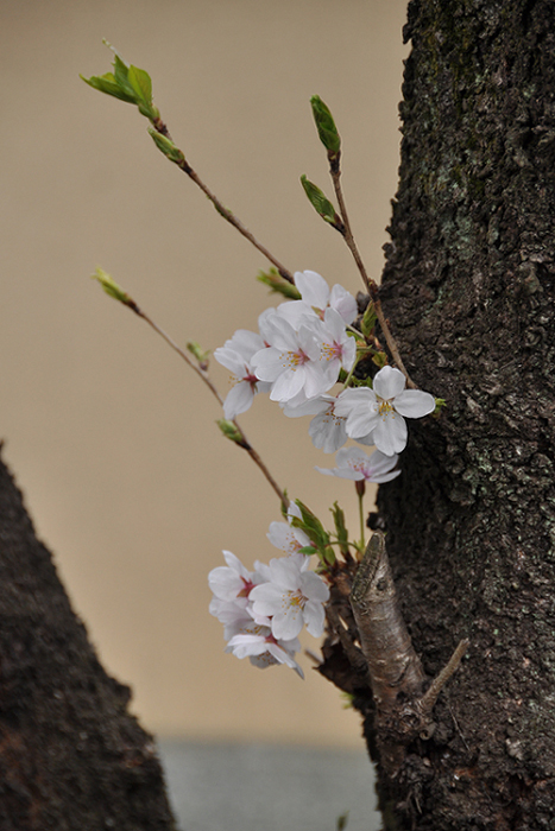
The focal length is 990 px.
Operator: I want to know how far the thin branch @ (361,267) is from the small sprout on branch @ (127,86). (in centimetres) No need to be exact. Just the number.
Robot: 10
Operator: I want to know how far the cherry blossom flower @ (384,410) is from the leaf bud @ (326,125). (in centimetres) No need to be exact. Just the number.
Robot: 10
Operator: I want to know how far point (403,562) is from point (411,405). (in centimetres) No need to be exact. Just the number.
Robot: 10
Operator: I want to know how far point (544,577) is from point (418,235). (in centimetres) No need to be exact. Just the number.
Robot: 14
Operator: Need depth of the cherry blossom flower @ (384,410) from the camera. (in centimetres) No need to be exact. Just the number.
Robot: 33
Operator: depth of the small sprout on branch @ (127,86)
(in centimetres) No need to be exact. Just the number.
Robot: 34
